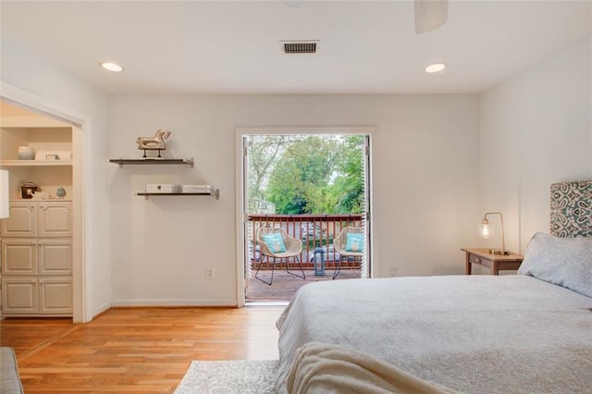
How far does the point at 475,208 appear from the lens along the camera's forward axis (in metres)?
3.33

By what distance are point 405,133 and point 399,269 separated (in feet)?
5.23

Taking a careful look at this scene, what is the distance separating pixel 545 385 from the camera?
35.4 inches

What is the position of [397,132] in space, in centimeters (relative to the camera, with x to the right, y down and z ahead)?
(119, -75, 332)

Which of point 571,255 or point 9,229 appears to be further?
point 9,229

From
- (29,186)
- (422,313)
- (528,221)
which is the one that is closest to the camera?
(422,313)

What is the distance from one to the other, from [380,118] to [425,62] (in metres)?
0.87

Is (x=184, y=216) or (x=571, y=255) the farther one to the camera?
(x=184, y=216)

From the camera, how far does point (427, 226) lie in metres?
3.33

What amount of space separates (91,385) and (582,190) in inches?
146

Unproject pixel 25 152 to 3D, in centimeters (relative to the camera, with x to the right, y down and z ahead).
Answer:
(-293, -49, 307)

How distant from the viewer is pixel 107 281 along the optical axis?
127 inches

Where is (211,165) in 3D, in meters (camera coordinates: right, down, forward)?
(-0.99, -0.37, 3.31)

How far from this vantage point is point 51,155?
121 inches

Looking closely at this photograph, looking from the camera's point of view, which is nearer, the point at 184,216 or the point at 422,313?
the point at 422,313

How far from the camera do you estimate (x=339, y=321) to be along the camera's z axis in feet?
4.42

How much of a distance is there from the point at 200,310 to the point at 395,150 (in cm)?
288

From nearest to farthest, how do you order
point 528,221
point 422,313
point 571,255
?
point 422,313 → point 571,255 → point 528,221

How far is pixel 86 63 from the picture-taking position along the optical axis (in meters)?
2.51

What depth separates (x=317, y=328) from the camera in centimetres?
132

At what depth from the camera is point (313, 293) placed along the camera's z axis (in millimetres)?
1777

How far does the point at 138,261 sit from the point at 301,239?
285cm

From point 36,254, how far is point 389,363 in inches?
144
